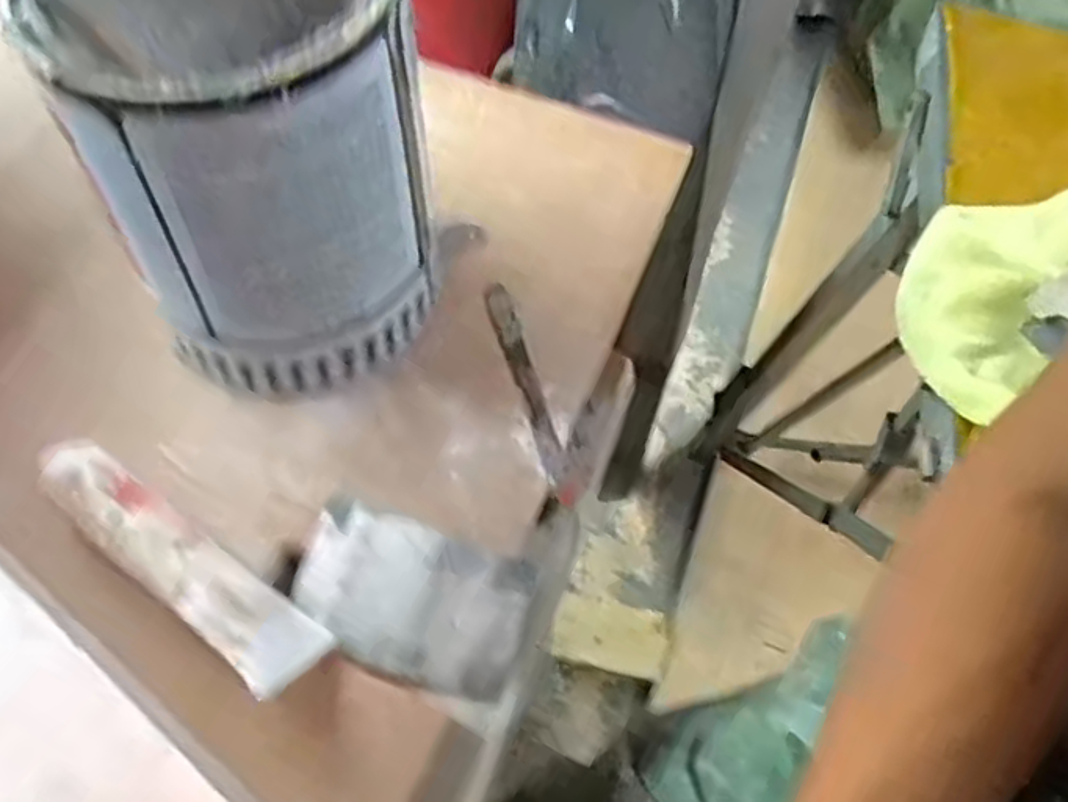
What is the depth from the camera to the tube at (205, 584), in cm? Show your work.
Opposite edges: (57, 444), (302, 674)
Actual size parallel to the image plane ≈ 16.0 cm
Size in pixels = √((302 - 57)² + (674 - 444)²) = 336 px
Focal length ≈ 950 px
Distance from the camera = focal length × actual size / size in pixels = 950 × 16.0 / 336 = 45.2 cm
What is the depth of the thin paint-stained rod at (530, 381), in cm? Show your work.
Opposite edges: (493, 283), (573, 502)
Actual size parallel to the image plane ≈ 13.2 cm
Size in pixels = √((573 - 493)² + (502 - 283)²) = 233 px
Distance from the camera = focal length × actual size / size in pixels = 950 × 13.2 / 233 = 53.8 cm
